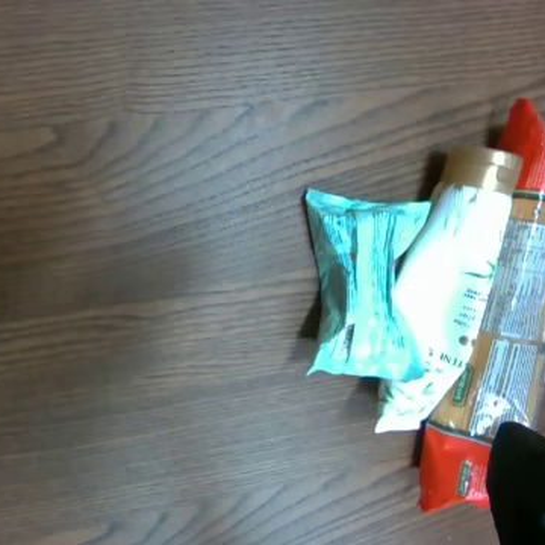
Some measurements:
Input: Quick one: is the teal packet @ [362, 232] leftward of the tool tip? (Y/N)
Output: N
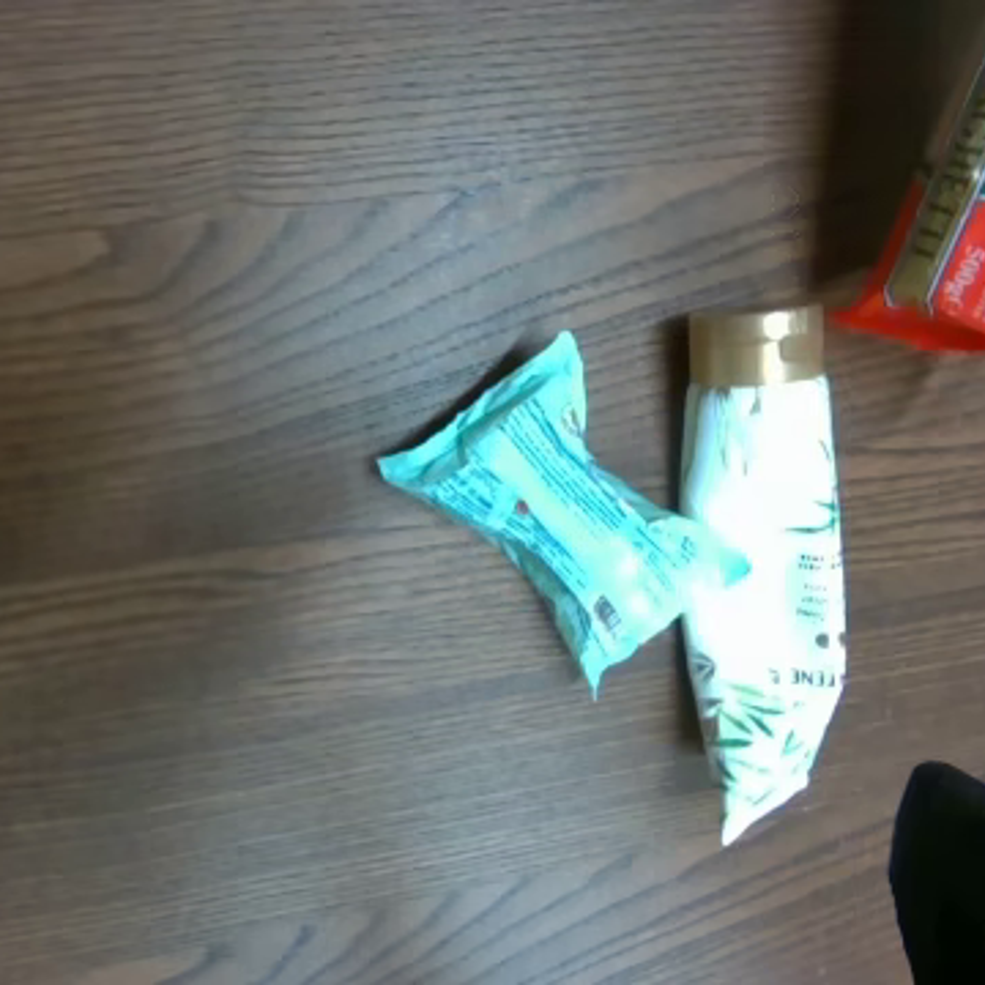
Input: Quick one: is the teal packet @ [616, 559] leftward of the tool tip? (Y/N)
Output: N
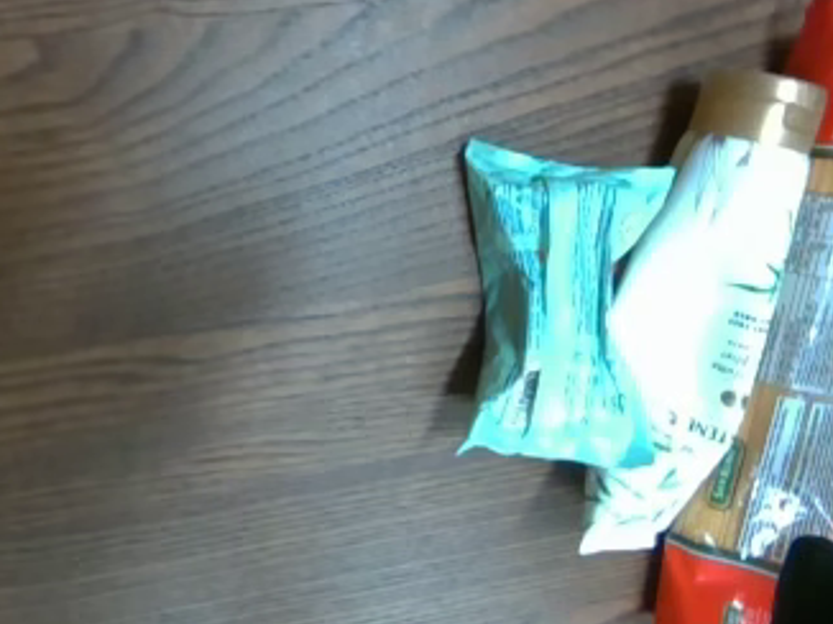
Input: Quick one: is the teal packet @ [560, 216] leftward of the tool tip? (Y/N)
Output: N
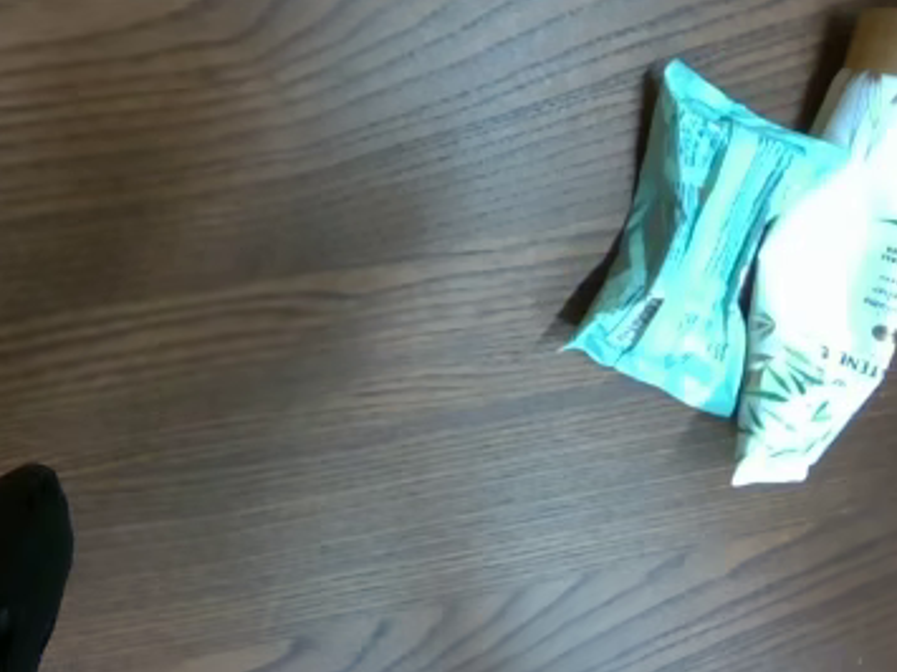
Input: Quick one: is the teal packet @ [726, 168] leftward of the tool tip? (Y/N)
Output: N
